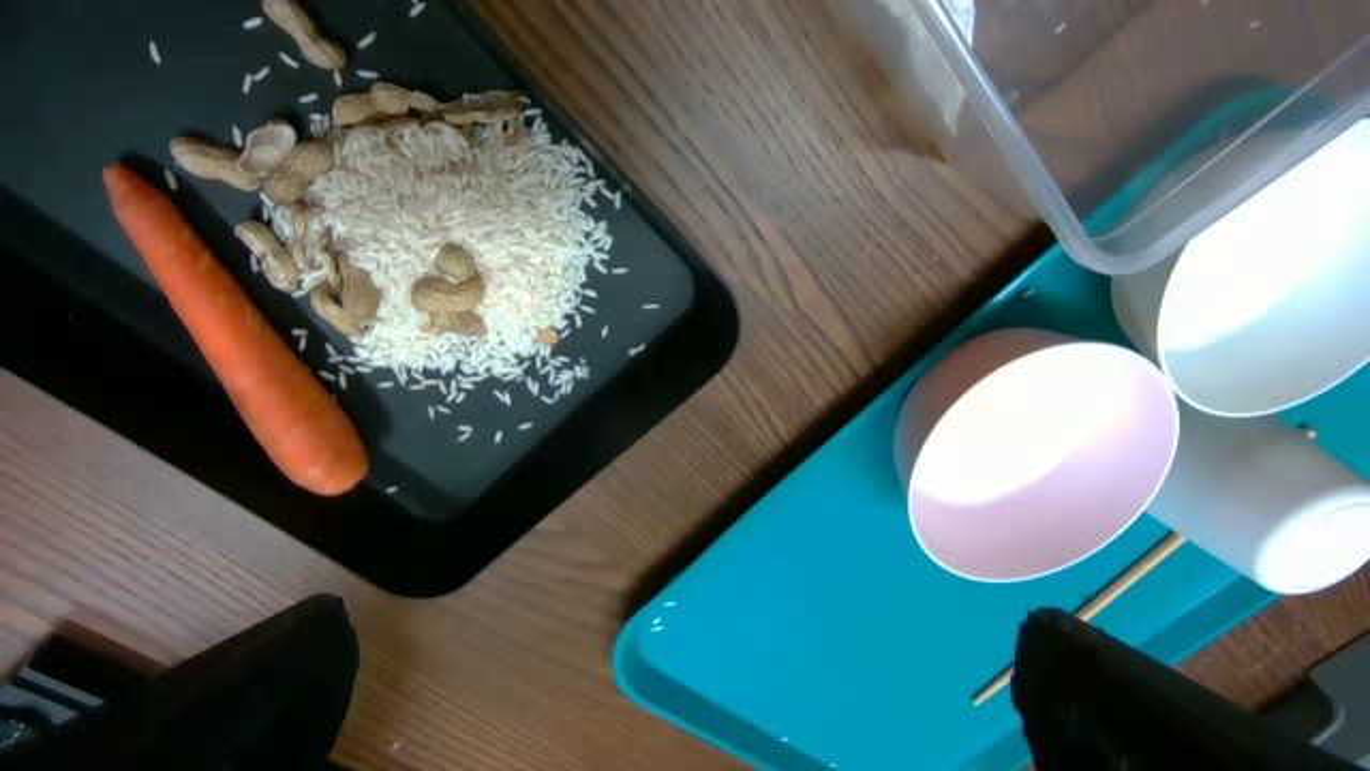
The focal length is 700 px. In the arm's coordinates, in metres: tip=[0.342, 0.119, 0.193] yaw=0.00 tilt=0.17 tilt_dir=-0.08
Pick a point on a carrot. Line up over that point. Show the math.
Carrot: pixel (232, 324)
Going straight down, the gripper lands at: (604, 247)
Gap right in the image ≈ -0.134 m
Gap up in the image ≈ -0.019 m
Image right, in the arm's axes = (cos(yaw), sin(yaw)) = (cos(0.00), sin(0.00)) = (1.000, 0.000)
Image up, in the arm's axes = (-sin(yaw), cos(yaw)) = (0.000, 1.000)
Move = gap right · image right + gap up · image up = -0.134 · (1.000, 0.000) + (-0.019) · (0.000, 1.000) = (-0.134, -0.019) m
Goal = tip + move = (0.342, 0.119) + (-0.134, -0.019) = (0.208, 0.100) m
Distance to move = √((-0.134)² + (-0.019)²) = 0.135 m
Lined up before the move (within 0.02 m)? 0.135 ≥ 0.02, so no
